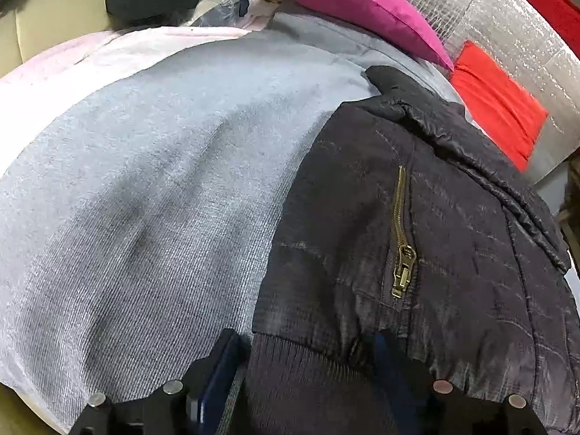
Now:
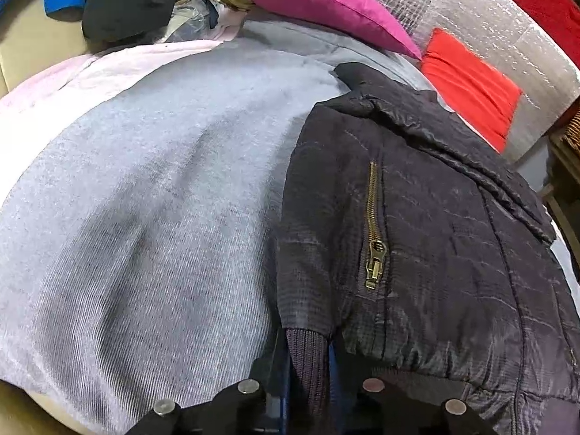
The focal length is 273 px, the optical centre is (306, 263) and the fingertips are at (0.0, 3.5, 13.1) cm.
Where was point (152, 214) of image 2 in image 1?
[156, 209]
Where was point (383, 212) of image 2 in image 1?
[409, 219]
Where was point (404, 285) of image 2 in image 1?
[430, 297]
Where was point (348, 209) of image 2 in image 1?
[374, 212]
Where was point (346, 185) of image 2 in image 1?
[374, 187]
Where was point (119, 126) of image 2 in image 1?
[131, 106]
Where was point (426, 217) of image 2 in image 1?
[451, 231]
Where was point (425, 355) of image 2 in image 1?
[443, 375]
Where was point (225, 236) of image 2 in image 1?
[237, 245]
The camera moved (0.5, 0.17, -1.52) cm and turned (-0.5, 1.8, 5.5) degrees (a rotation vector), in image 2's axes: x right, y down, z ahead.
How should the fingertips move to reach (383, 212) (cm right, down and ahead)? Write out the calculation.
Same point in image 1: (409, 219)
Lens distortion: too large to triangulate
Depth by eye ≈ 20.3 cm
Right of the camera ≈ 6.0 cm
Down from the camera ≈ -4.0 cm
From the fingertips = (right, down, depth) - fingertips = (6.0, -4.0, 20.3) - (0.0, 3.5, 13.1) = (6.0, -7.5, 7.2) cm
Would closing now pinch that exact spot? no
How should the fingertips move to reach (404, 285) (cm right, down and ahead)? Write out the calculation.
Same point in image 1: (430, 297)
Lens distortion: too large to triangulate
Depth by eye ≈ 17.0 cm
Right of the camera ≈ 6.5 cm
Down from the camera ≈ 1.4 cm
From the fingertips = (right, down, depth) - fingertips = (6.5, 1.4, 17.0) - (0.0, 3.5, 13.1) = (6.5, -2.1, 3.9) cm
Would closing now pinch that exact spot? no
